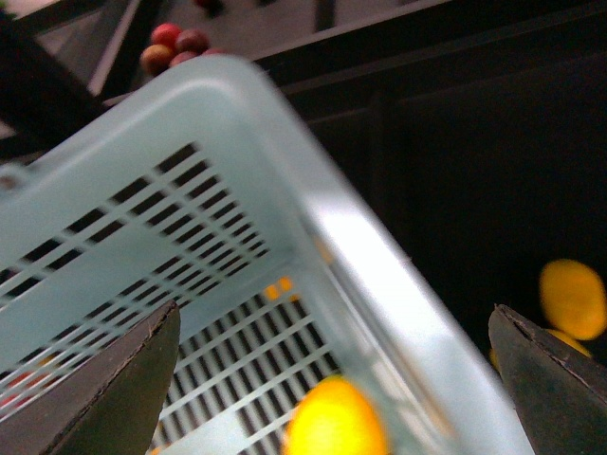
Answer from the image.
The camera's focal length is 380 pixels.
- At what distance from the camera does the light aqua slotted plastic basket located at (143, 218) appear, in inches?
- Somewhere near 8.5 inches.
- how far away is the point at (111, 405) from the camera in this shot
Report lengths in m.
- It's 0.069 meters away.
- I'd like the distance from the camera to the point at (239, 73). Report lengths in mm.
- Close to 172 millimeters.
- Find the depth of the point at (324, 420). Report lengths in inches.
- It's roughly 9.8 inches from the lens.
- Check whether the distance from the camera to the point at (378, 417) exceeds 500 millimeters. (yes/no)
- No.
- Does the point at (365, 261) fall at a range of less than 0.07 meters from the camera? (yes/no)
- No.
